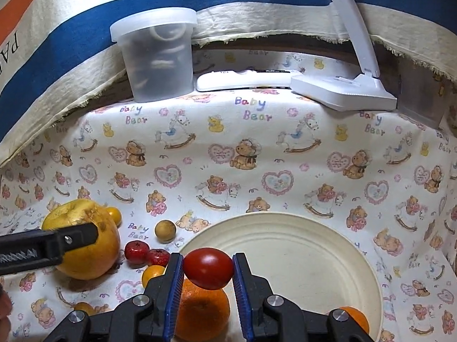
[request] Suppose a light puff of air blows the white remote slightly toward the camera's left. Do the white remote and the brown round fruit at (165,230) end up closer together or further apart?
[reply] Closer together.
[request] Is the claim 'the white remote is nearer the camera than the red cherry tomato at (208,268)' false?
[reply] Yes.
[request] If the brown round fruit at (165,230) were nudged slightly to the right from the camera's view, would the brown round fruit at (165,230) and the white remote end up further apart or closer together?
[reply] Closer together.
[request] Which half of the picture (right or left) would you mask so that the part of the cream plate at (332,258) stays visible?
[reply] Left.
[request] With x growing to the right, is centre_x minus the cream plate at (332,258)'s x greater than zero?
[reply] No.
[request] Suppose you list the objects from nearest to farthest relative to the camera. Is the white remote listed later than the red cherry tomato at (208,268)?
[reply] Yes.
